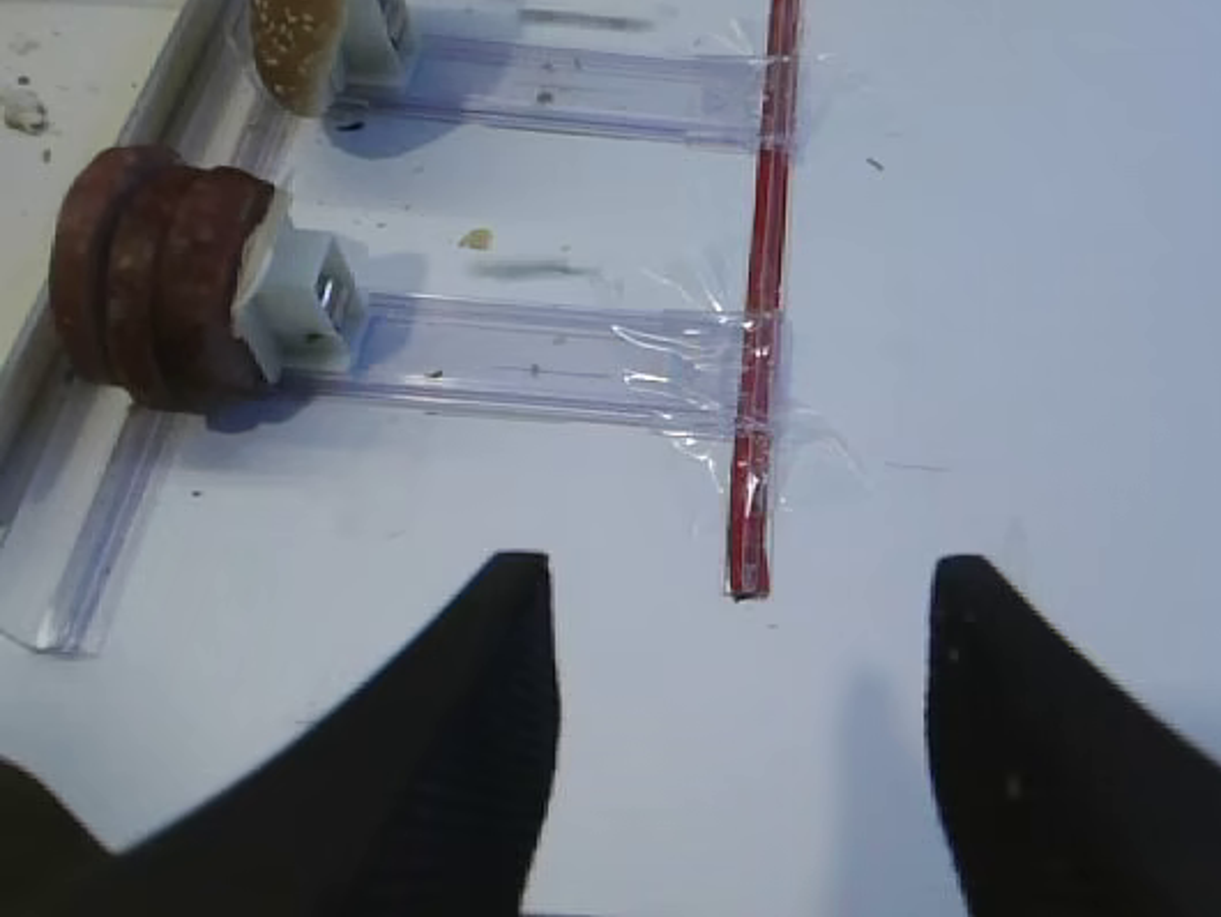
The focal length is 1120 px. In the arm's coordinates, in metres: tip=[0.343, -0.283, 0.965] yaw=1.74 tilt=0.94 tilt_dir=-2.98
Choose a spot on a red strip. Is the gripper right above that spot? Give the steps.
Red strip: pixel (779, 93)
Where the gripper would land: (730, 859)
Error right in the image ≈ 0.015 m
Error up in the image ≈ 0.244 m
Image right, in the arm's axes = (cos(yaw), sin(yaw)) = (cos(1.74), sin(1.74)) = (-0.168, 0.986)
Image up, in the arm's axes = (-sin(yaw), cos(yaw)) = (-0.986, -0.168)
Move = error right × image right + error up × image up = 0.015 × (-0.168, 0.986) + 0.244 × (-0.986, -0.168) = (-0.243, -0.026) m
New position = tip + move = (0.343, -0.283) + (-0.243, -0.026) = (0.100, -0.309) m
Distance to move = √((-0.243)² + (-0.026)²) = 0.244 m
Lined up (within 0.02 m)? 0.244 ≥ 0.02, so no
